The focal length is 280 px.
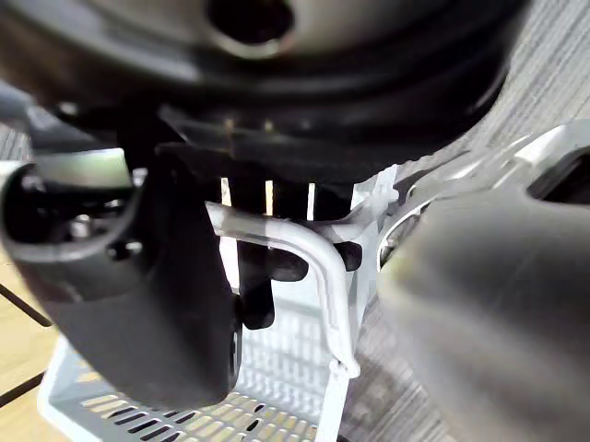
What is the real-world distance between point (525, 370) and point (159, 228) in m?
0.135

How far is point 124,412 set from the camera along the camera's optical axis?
0.274 meters

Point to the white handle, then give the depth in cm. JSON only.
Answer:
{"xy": [323, 277], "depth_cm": 8.7}

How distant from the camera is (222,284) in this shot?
7.0 centimetres

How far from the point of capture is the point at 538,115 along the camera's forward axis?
1.579ft

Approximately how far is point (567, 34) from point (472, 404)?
0.635 meters

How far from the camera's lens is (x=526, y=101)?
0.483m

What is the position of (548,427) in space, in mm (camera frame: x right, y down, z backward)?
(86, 71, -94)

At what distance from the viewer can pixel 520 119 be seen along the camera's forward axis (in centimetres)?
49.1

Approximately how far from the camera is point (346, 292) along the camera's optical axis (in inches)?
3.65

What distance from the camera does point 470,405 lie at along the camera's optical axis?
116 millimetres

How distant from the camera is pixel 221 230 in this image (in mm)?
81

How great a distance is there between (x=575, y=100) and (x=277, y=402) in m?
0.664

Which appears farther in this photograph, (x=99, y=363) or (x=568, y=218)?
(x=568, y=218)

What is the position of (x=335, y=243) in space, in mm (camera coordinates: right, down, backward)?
(14, 8, -115)

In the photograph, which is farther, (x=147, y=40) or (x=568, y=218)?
(x=568, y=218)

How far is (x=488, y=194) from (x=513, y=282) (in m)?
0.055

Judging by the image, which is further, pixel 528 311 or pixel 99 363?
pixel 528 311
